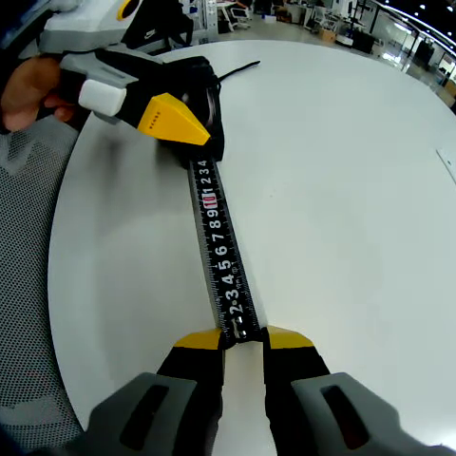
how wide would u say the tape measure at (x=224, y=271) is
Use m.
0.024
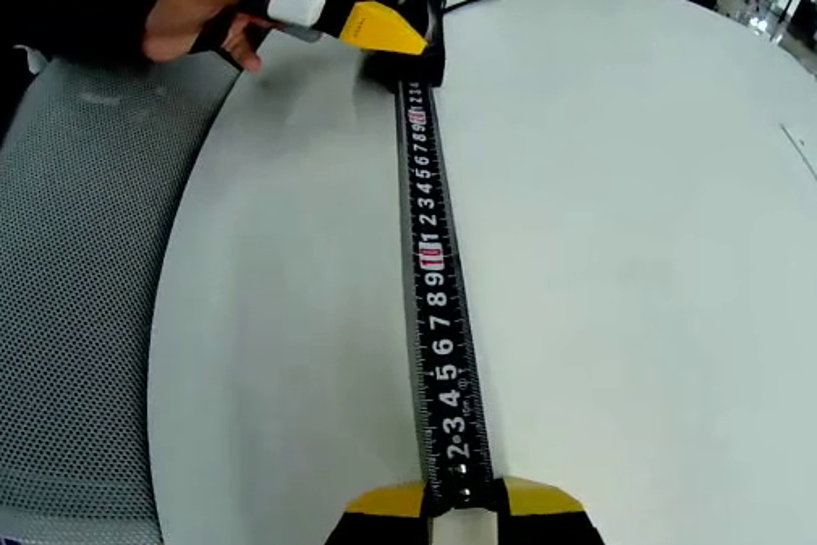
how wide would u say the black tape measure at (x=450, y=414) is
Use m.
0.022
